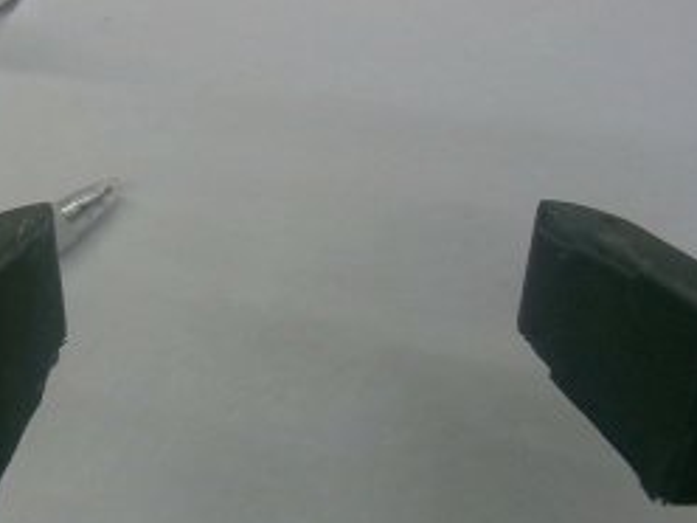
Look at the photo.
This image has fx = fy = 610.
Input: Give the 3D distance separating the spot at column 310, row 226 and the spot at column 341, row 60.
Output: about 56 mm
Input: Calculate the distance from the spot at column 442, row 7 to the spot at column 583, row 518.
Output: about 138 mm
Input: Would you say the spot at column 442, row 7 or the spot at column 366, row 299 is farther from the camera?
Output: the spot at column 442, row 7
